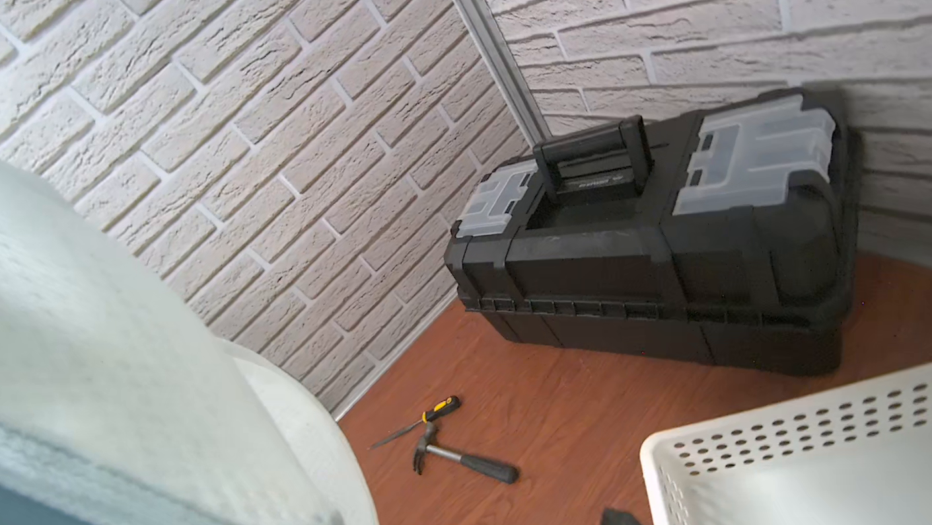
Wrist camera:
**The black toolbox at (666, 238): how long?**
403 mm

